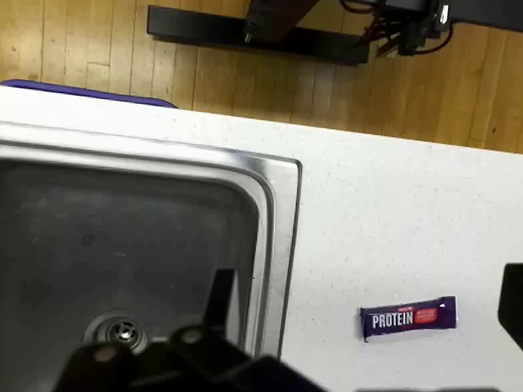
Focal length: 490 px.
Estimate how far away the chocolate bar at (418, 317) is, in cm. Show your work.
Physical size ≈ 14.0 cm
Endpoints: (360, 325), (455, 312)
Size in the image = √((455 - 360)² + (325 - 312)²) = 96 px
Depth = focal length × physical size / size in the image = 490 × 14.0 / 96 = 71.5 cm
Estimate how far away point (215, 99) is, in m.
1.42
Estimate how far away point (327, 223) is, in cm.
64.3
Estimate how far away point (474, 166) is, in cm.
65.8
